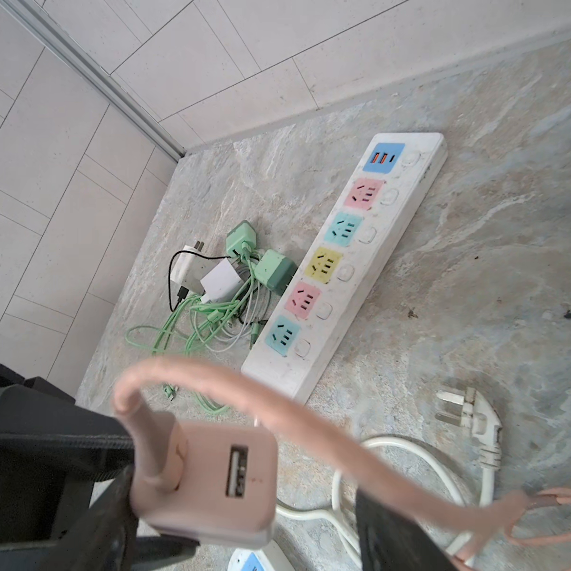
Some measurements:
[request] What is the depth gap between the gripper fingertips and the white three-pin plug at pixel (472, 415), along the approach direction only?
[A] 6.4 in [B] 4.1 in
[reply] [B]
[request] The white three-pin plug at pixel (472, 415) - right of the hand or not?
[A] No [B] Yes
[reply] [B]
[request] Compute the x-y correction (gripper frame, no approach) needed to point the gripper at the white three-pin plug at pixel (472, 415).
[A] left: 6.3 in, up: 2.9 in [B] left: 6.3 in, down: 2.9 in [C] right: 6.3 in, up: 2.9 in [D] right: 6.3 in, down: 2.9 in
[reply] [D]
